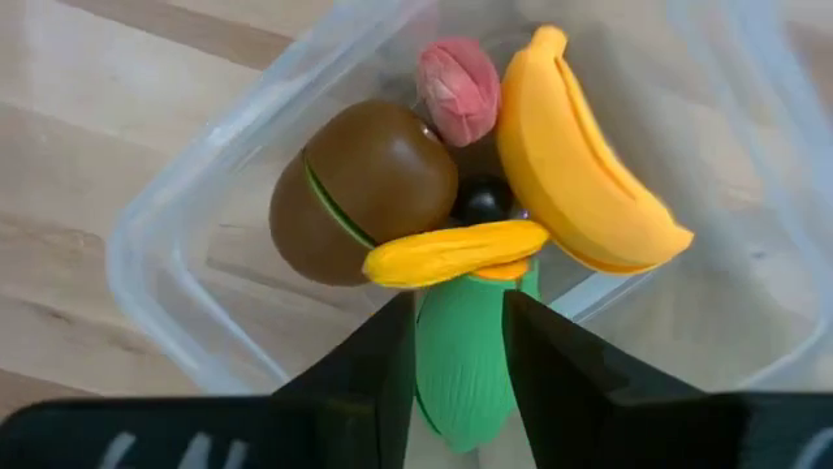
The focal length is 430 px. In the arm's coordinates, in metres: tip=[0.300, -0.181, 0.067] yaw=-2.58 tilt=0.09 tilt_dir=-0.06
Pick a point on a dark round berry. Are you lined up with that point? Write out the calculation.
Dark round berry: at (484, 199)
Where the gripper would land: (464, 270)
Error right in the image ≈ 0.006 m
Error up in the image ≈ 0.017 m
Image right, in the arm's axes = (cos(yaw), sin(yaw)) = (cos(-2.58), sin(-2.58)) = (-0.846, -0.533)
Image up, in the arm's axes = (-sin(yaw), cos(yaw)) = (0.533, -0.846)
Move = error right × image right + error up × image up = 0.006 × (-0.846, -0.533) + 0.017 × (0.533, -0.846) = (0.004, -0.018) m
Target = tip + move = (0.300, -0.181) + (0.004, -0.018) = (0.304, -0.199) m
Distance to move = √(0.004² + (-0.018)²) = 0.018 m
Lined up (within 0.02 m)? 0.018 < 0.02, so yes
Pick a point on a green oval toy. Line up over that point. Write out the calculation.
Green oval toy: at (462, 358)
Where the gripper would land: (464, 270)
Error right in the image ≈ 0.000 m
Error up in the image ≈ -0.033 m
Image right, in the arm's axes = (cos(yaw), sin(yaw)) = (cos(-2.58), sin(-2.58)) = (-0.846, -0.533)
Image up, in the arm's axes = (-sin(yaw), cos(yaw)) = (0.533, -0.846)
Move = error right × image right + error up × image up = 0.000 × (-0.846, -0.533) + (-0.033) × (0.533, -0.846) = (-0.018, 0.028) m
Target = tip + move = (0.300, -0.181) + (-0.018, 0.028) = (0.282, -0.153) m
Distance to move = √((-0.018)² + 0.028²) = 0.033 m
Lined up to begin with (within 0.02 m)? 0.033 ≥ 0.02, so no
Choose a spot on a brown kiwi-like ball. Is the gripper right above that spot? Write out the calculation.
Brown kiwi-like ball: at (358, 189)
Where the gripper would land: (464, 270)
Error right in the image ≈ -0.033 m
Error up in the image ≈ 0.025 m
Image right, in the arm's axes = (cos(yaw), sin(yaw)) = (cos(-2.58), sin(-2.58)) = (-0.846, -0.533)
Image up, in the arm's axes = (-sin(yaw), cos(yaw)) = (0.533, -0.846)
Move = error right × image right + error up × image up = -0.033 × (-0.846, -0.533) + 0.025 × (0.533, -0.846) = (0.041, -0.004) m
Target = tip + move = (0.300, -0.181) + (0.041, -0.004) = (0.341, -0.185) m
Distance to move = √(0.041² + (-0.004)²) = 0.041 m
Lined up (within 0.02 m)? 0.041 ≥ 0.02, so no
